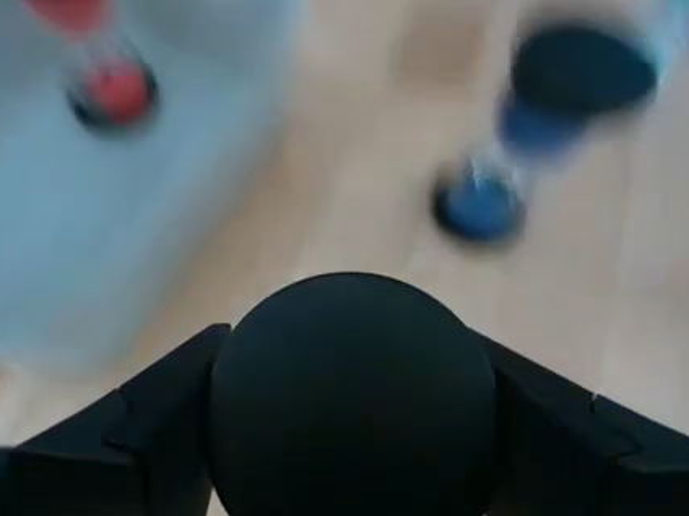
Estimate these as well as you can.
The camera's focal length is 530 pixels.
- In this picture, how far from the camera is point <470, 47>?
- 12.6 in
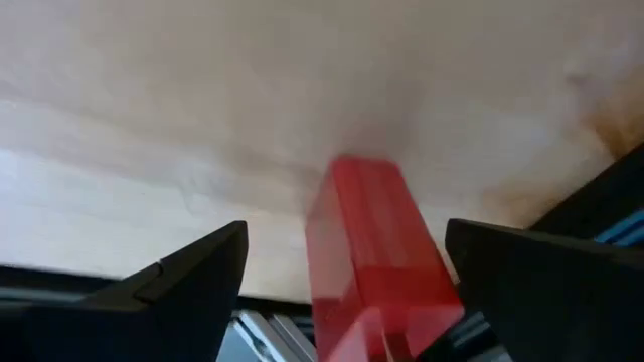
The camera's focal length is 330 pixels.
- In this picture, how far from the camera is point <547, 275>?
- 2.6 in
